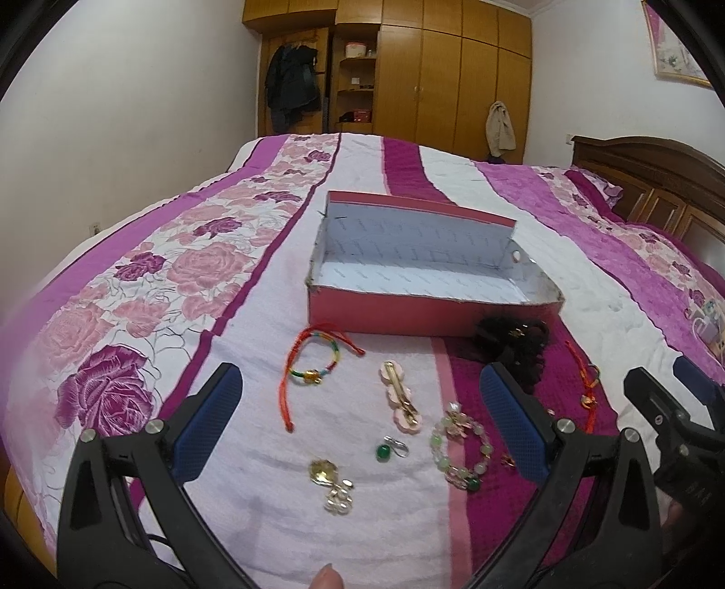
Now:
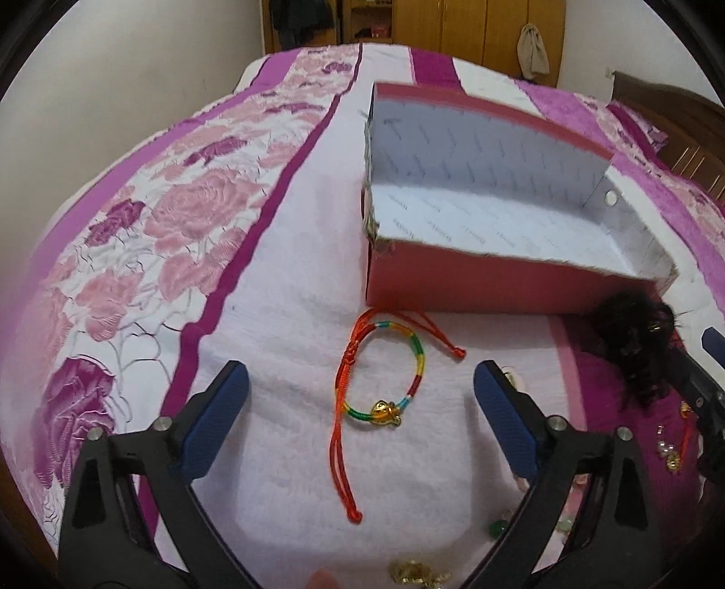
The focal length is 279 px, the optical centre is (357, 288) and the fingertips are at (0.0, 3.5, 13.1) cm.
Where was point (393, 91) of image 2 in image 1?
[342, 197]
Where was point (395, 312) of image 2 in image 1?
[325, 330]
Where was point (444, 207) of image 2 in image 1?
[371, 275]
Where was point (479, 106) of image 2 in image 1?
[407, 204]
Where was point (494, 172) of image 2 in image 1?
[416, 250]
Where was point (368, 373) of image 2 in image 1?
[306, 359]
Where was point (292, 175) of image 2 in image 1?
[272, 253]
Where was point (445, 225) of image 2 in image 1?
[367, 285]
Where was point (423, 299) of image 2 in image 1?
[342, 322]
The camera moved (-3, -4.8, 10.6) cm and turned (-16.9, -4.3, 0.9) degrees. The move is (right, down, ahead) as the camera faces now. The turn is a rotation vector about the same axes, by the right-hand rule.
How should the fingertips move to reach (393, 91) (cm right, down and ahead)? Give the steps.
Match in image 1: (342, 197)
Lens distortion: too large to triangulate
Estimated depth ≈ 18.3 cm
Right of the camera ≈ 2.9 cm
Down from the camera ≈ -15.9 cm
Offset = (right, down, depth) - fingertips = (2.9, -15.9, 18.3) - (0.0, 3.5, 13.1) = (2.9, -19.4, 5.2) cm
If I closed now, would that point be between the fingertips? no
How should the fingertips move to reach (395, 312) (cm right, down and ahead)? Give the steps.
Match in image 1: (325, 330)
Lens distortion: small
Without the rotation = (325, 330) rotated by (16.9, 4.3, -0.9) degrees = (346, 247)
Disparity in y = 247 - 312 = -65 px
Pixels from centre = 247 - 288 = -41 px
Depth = (focal length * move down - pixels from centre * move ahead) / disparity = (279 * (-4.8) - (-41) * 10.6) / (-65) = (-1339.2 - (-434.6)) / (-65) = -904.6 / (-65) = 13.9 cm
Right of the camera = (x - centre x) * depth / focal length = (395 - 357) * 13.9 / 279 = 1.9 cm
Down from the camera = (y - centre y) * depth / focal length = (312 - 288) * 13.9 / 279 = 1.2 cm
Offset = (right, down, depth) - fingertips = (1.9, 1.2, 13.9) - (0.0, 3.5, 13.1) = (1.9, -2.3, 0.8) cm
If I closed now, would that point be between the fingertips? no
